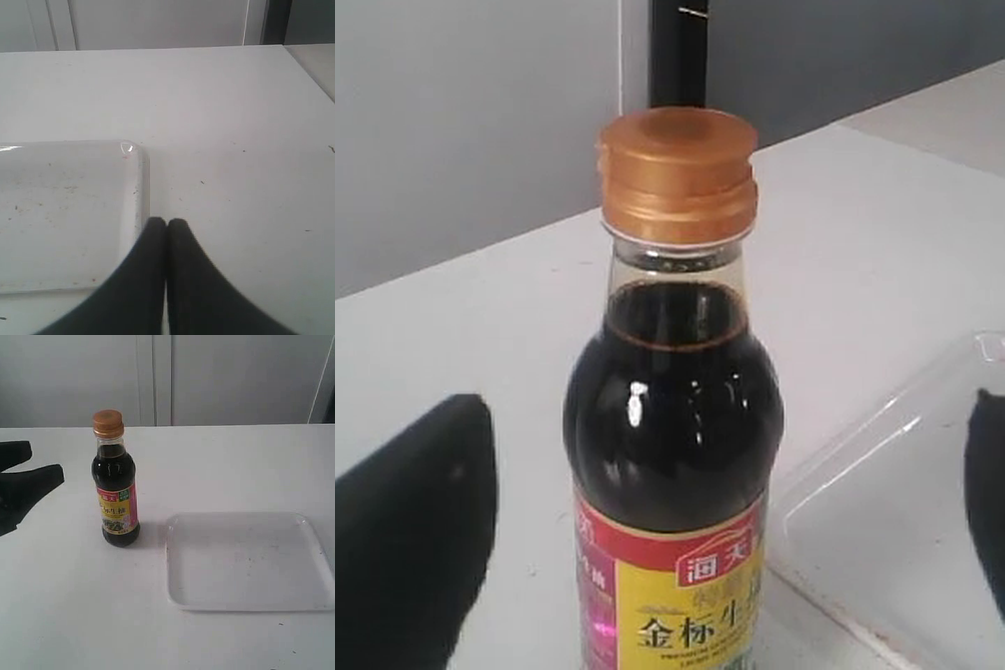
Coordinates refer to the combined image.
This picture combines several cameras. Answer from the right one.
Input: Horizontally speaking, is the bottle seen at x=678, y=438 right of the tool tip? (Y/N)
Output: N
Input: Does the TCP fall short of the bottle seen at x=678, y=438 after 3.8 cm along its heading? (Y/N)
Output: Y
